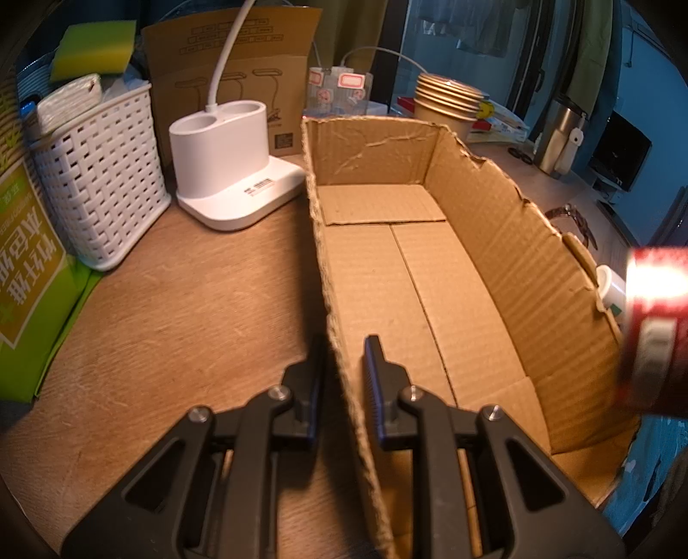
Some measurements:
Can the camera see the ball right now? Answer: nope
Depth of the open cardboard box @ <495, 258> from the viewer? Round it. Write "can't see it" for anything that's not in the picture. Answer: 0.15 meters from the camera.
